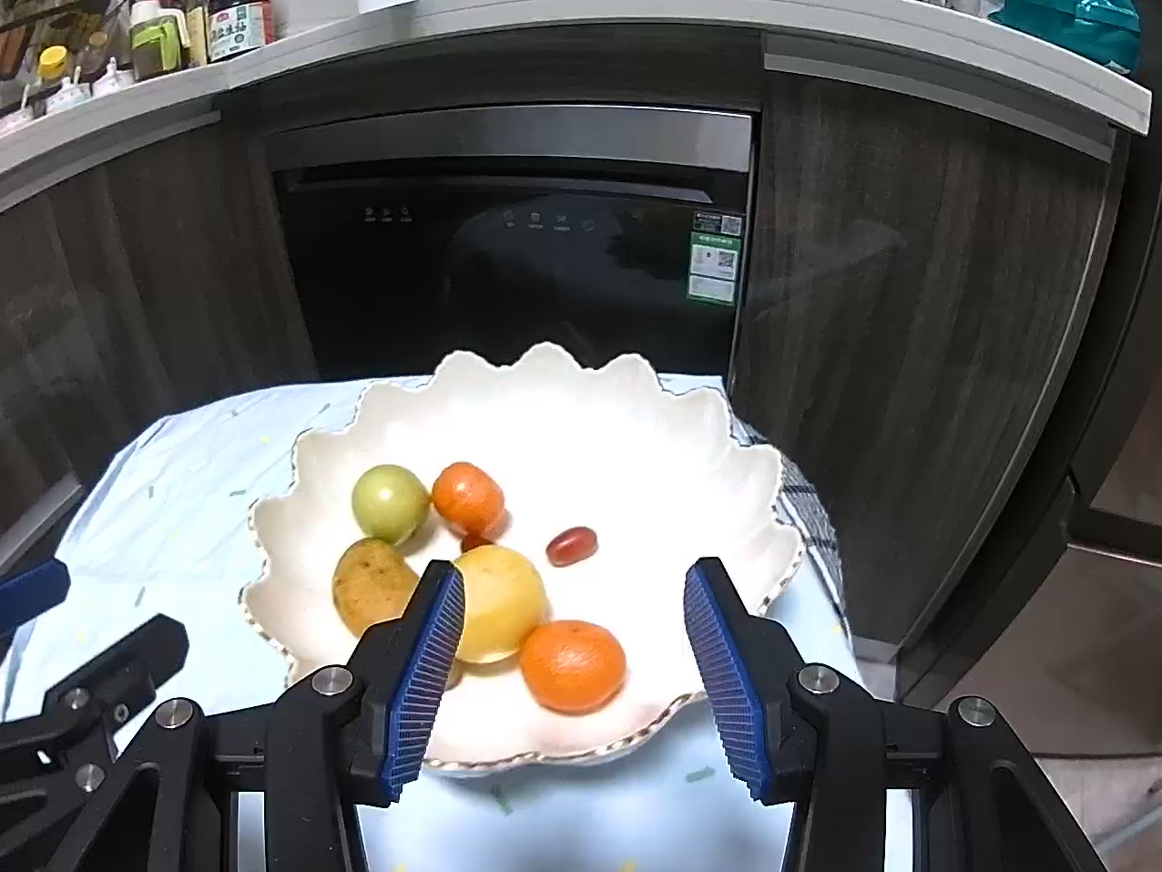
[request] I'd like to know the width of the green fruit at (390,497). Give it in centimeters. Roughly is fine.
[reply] 4 cm
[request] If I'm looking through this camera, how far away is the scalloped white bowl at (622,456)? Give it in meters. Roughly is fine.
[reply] 0.36 m
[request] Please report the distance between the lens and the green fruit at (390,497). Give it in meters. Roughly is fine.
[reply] 0.30 m
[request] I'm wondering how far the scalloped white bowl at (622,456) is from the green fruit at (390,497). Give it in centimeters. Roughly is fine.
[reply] 15 cm
